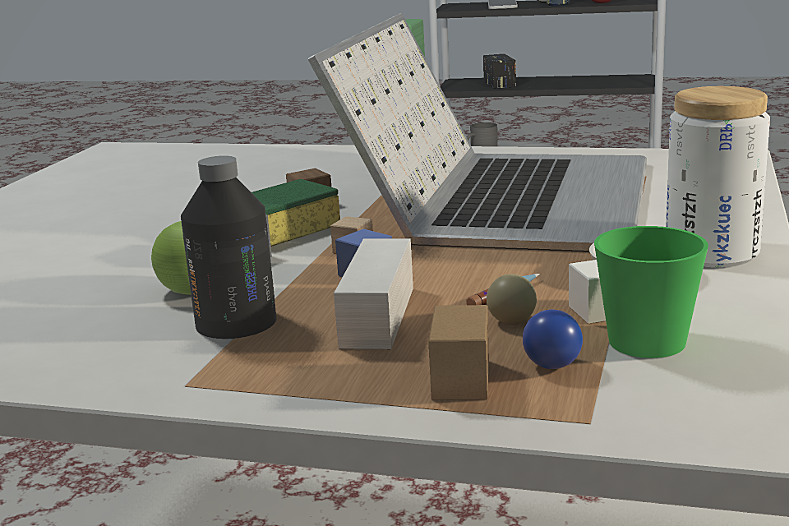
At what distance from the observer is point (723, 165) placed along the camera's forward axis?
86.4 cm

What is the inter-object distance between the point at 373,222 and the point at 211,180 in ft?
1.035

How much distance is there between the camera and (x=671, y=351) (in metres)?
0.739

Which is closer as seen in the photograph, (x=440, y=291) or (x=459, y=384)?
(x=459, y=384)

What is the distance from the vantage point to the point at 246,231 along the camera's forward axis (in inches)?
31.13

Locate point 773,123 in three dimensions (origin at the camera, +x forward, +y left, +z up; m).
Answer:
(4.130, -1.545, 0.567)

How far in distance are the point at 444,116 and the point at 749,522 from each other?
0.872 meters

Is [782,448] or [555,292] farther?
[555,292]

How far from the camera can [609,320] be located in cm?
75.1

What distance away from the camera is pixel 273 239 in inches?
40.23

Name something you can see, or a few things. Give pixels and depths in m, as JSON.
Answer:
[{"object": "box", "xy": [459, 352], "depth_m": 0.683}, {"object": "bottle", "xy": [228, 255], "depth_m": 0.790}]

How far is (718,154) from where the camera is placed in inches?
33.93

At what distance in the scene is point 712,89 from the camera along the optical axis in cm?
90.3

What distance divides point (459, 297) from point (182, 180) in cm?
54.5

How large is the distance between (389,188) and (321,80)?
0.403 feet

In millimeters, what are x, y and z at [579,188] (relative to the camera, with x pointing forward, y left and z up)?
(1112, -202, 82)

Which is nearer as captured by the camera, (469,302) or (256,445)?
(256,445)

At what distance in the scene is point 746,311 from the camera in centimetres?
80.9
